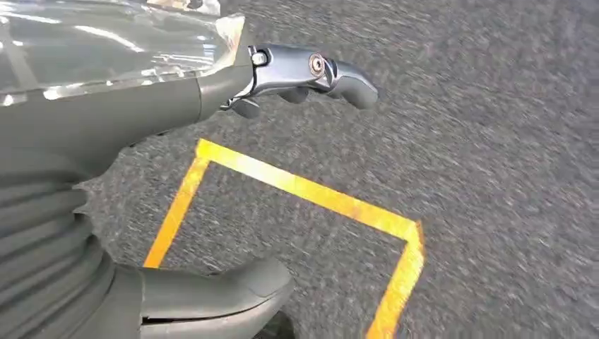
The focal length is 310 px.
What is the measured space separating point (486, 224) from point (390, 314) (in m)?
0.20

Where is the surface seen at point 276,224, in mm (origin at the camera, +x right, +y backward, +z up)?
(-37, -518, -89)

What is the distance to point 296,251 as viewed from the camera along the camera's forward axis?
0.50 metres

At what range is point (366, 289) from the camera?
0.47 m

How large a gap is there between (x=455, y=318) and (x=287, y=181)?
32.8 cm

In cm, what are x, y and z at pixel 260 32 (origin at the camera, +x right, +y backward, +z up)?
(-7.5, -60.3, 27.5)

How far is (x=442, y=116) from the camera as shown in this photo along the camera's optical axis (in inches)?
20.06

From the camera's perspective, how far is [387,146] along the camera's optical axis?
515mm

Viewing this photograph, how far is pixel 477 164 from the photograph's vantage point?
485mm

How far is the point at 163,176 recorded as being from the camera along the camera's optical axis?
0.57 m

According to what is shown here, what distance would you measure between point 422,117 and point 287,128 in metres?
0.23

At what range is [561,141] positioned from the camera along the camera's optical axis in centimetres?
47.1

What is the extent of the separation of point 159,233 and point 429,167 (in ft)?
1.57

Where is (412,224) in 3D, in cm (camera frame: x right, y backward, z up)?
(17.9, -48.2, -8.3)

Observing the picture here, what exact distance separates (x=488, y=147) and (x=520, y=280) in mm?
202

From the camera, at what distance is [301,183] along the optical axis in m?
0.53

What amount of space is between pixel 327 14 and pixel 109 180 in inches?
20.80

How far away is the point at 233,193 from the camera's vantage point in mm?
542
